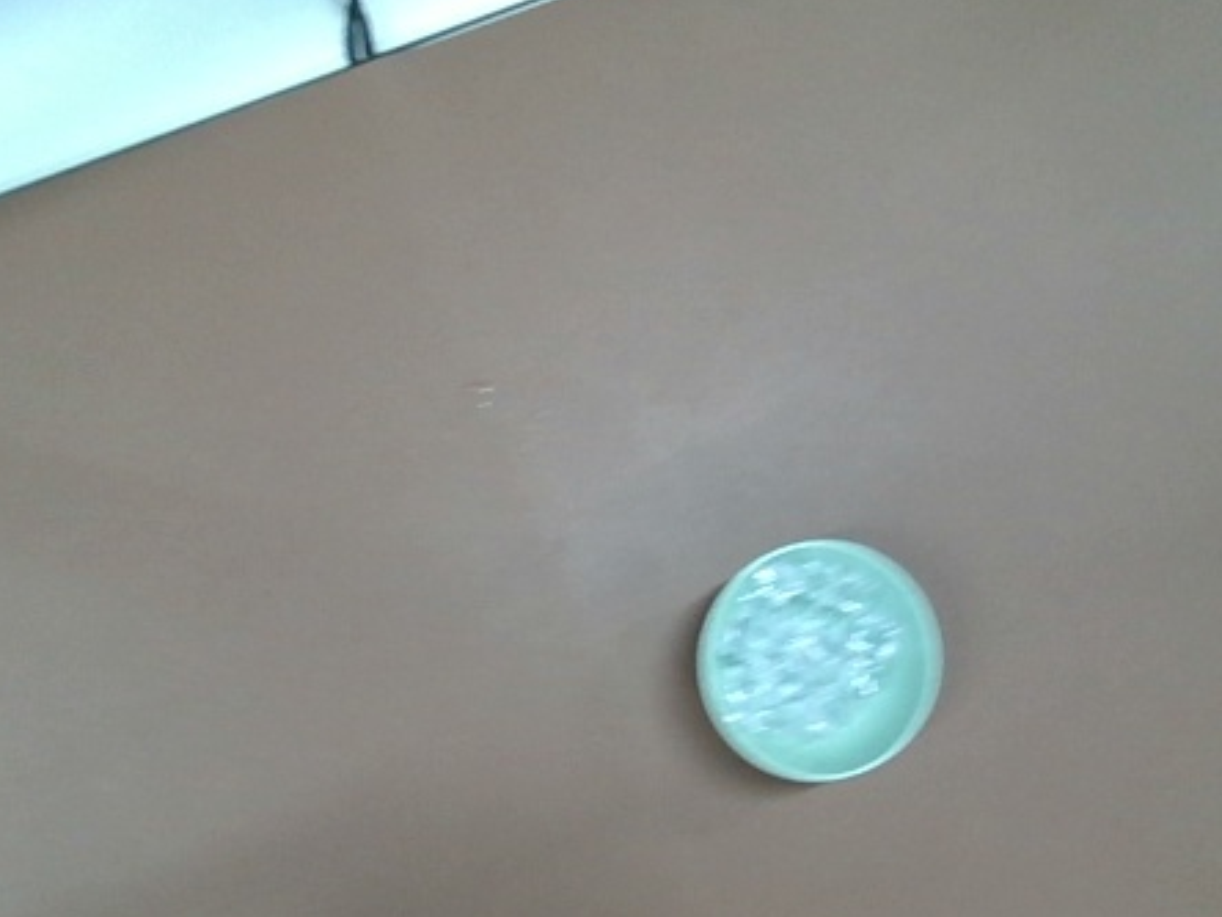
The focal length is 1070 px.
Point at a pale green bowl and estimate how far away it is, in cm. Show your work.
Location: (887, 720)
Edges: (697, 660), (942, 660)
Apparent size = 942 - 697 = 245 px
Physical size ≈ 14.0 cm
Distance = focal length · physical size / apparent size = 1070 · 14.0 / 245 = 61.1 cm
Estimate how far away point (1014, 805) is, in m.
0.656
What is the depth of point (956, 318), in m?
0.663
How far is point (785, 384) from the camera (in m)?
0.653
